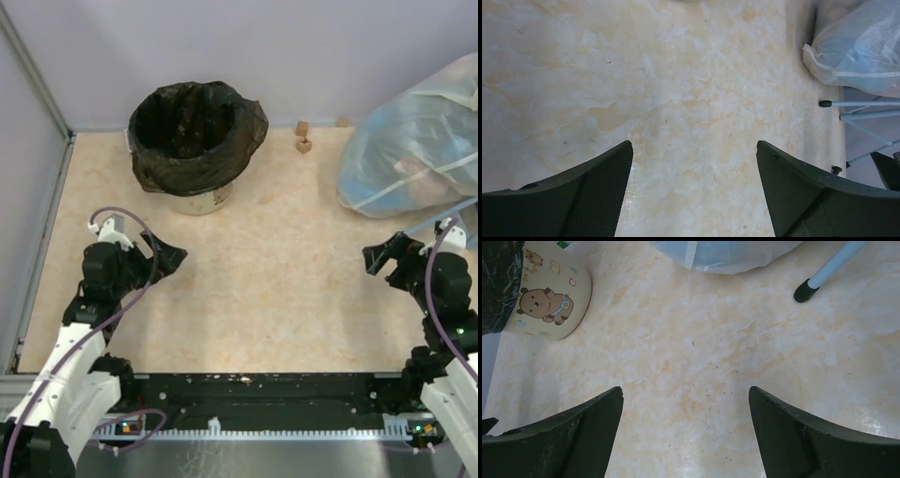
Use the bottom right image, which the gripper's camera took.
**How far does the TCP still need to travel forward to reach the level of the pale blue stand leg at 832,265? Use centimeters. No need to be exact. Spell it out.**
Twelve centimetres

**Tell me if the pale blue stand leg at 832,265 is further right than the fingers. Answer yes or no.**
Yes

